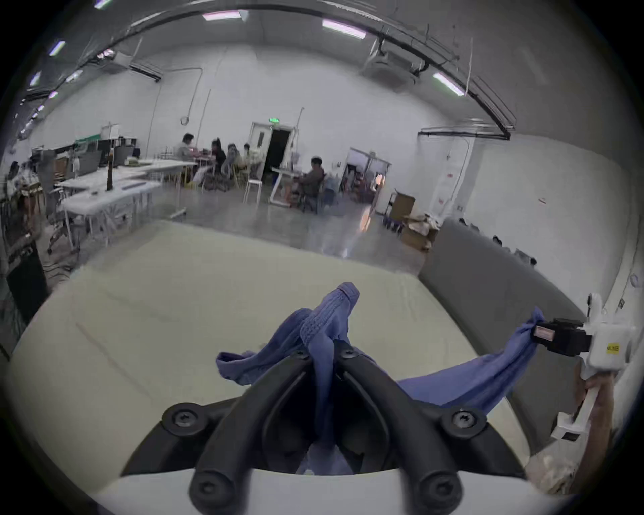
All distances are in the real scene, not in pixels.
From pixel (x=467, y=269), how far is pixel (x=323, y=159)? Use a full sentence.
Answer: Pixel (x=323, y=159) lies at a distance from pixel (x=467, y=269) of about 6295 millimetres.
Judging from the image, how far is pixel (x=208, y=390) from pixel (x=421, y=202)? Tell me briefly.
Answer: The distance from pixel (x=208, y=390) to pixel (x=421, y=202) is 8493 millimetres.
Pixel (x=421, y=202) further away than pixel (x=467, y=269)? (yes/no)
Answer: Yes
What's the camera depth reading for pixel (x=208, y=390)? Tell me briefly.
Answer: From the lens, pixel (x=208, y=390) is about 342 millimetres away.
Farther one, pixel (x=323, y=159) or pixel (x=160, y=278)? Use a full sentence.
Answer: Between pixel (x=323, y=159) and pixel (x=160, y=278), the greater distance from the camera belongs to pixel (x=323, y=159).
